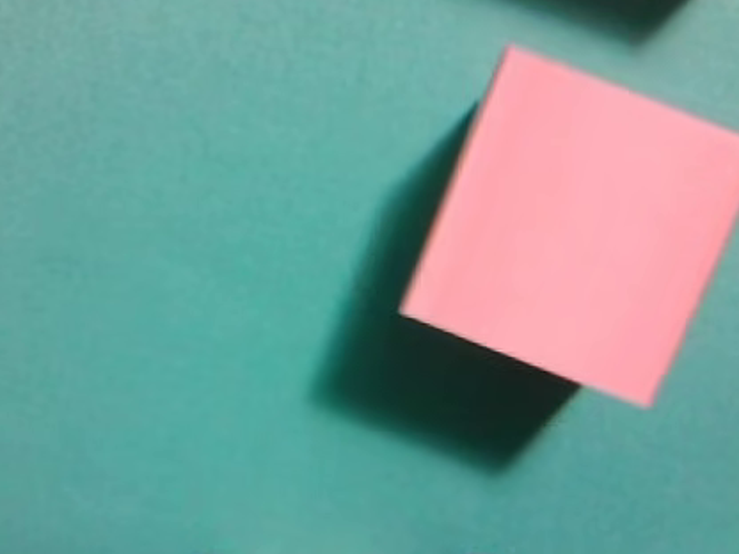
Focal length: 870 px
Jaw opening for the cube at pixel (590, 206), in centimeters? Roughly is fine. Around 3 centimeters
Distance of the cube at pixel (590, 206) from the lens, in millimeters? Around 97 millimeters
